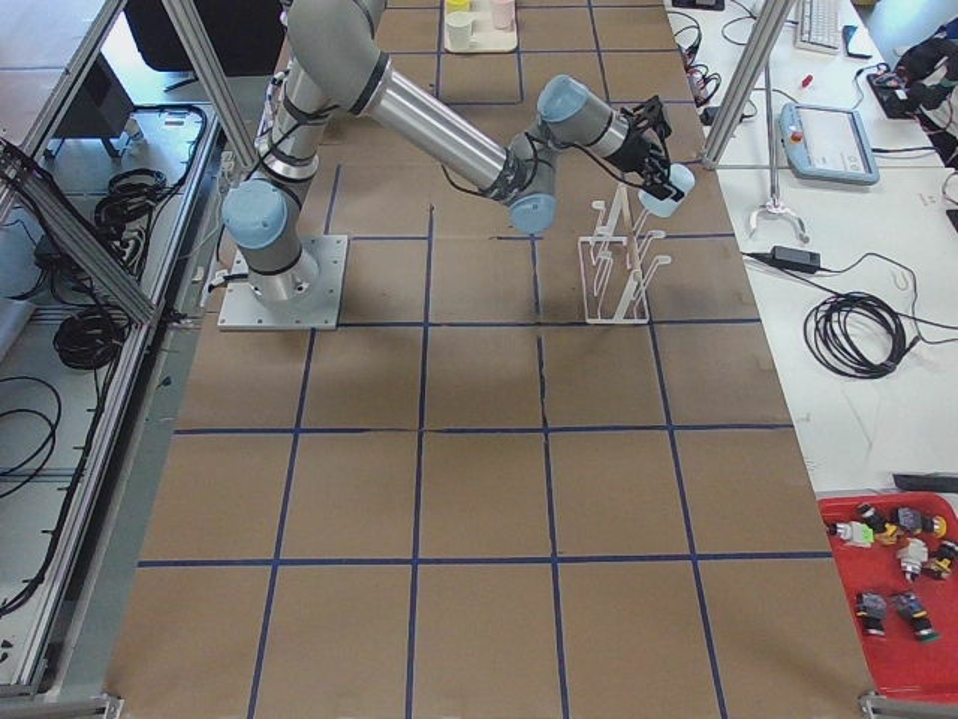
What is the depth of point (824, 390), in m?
1.179
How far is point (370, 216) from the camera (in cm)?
133.3
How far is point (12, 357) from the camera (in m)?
1.882
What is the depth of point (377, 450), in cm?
104.5
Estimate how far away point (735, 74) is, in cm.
121.0
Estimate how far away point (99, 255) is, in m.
1.720
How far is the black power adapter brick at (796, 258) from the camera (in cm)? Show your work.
Physical size ≈ 11.7 cm
Opposite edges: (772, 255), (821, 262)
Size in the image = √((821 − 772)² + (262 − 255)²) = 49 px
Focal length ≈ 550 px
Depth = focal length × physical size ÷ size in the image = 550 × 11.7 ÷ 49 = 131.3 cm
